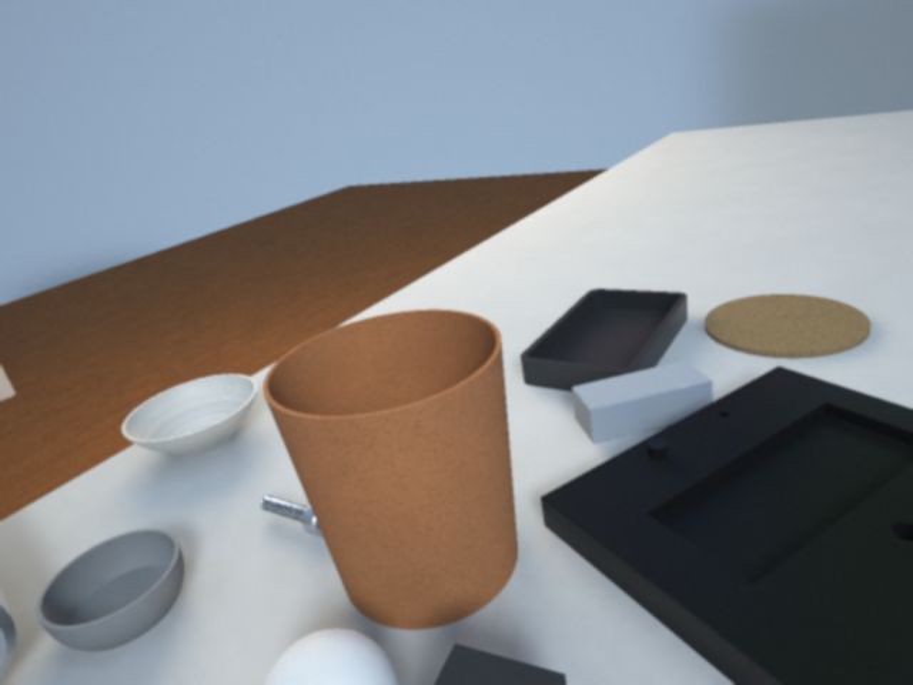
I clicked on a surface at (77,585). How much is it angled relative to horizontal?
74 deg
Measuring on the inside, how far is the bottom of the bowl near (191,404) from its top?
1 inch
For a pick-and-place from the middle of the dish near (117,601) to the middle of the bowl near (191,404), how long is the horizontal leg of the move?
6 inches
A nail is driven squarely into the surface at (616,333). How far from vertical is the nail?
0 deg
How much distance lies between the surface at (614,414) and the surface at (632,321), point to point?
6 inches
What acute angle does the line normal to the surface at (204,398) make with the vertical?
47 deg
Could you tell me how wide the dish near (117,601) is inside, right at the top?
2 inches
